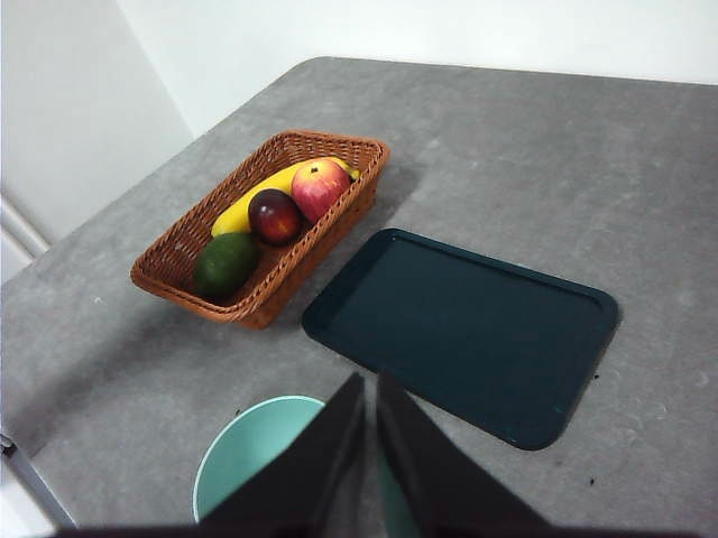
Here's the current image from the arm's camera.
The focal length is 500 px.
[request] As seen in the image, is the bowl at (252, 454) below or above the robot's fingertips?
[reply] Below.
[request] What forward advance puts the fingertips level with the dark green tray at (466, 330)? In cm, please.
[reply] About 30.6 cm.
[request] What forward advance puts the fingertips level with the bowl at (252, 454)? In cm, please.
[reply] About 22.0 cm.
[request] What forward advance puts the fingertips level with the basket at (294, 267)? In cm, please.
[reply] About 36.7 cm.
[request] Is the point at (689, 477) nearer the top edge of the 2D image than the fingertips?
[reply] No.
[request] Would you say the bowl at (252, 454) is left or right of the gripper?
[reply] Left.
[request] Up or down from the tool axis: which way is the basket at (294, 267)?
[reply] Down.
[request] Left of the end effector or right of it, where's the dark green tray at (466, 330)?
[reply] Right.
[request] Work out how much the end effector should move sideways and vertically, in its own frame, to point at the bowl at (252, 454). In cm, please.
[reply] 9.2 cm left, 21.5 cm down.
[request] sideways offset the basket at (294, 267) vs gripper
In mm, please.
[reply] 74 mm left.
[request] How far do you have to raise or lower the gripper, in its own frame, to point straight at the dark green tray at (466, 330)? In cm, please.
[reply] 14.9 cm down.
